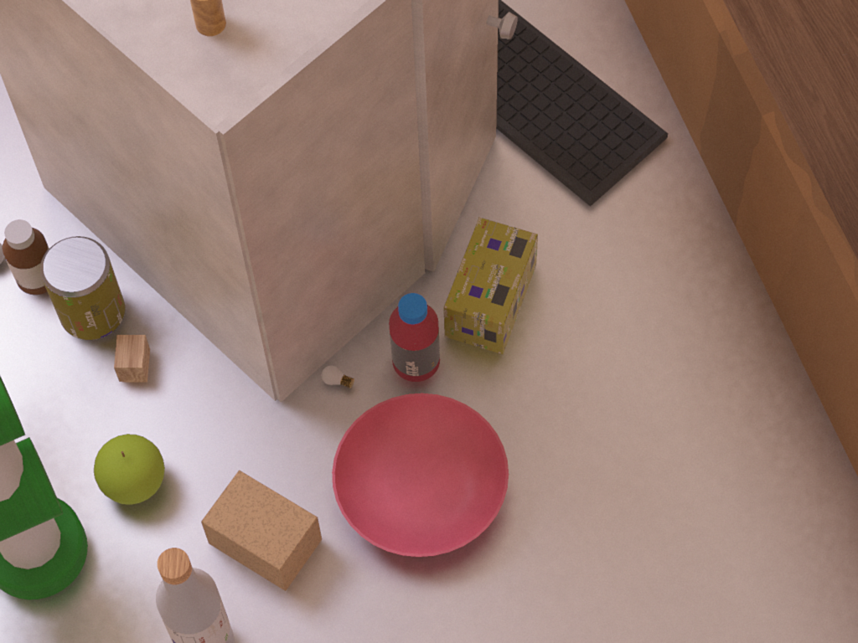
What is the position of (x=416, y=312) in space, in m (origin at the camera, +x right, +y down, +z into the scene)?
(-0.013, -0.009, 1.994)

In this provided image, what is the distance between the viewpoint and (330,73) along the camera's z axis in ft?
5.543

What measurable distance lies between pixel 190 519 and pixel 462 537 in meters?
0.289

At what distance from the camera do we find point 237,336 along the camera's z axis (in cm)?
202.6

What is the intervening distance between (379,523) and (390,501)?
3.0 centimetres

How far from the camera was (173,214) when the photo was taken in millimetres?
1888

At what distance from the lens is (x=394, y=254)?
2061 mm

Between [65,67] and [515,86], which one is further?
[515,86]

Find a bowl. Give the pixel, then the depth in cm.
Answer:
(420, 475), 204.5 cm

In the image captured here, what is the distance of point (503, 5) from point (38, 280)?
644 millimetres

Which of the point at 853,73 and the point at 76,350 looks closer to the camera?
the point at 76,350

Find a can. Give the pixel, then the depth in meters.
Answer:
(83, 287), 2.037 meters

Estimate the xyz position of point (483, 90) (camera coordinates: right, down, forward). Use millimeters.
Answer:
(58, -250, 2085)

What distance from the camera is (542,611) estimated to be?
1976 mm

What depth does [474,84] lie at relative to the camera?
2036mm

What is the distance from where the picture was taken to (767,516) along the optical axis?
2.019 m

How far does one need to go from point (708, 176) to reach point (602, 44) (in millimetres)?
218

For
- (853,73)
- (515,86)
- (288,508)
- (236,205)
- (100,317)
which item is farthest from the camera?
(853,73)

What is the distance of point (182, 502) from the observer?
204.0 centimetres
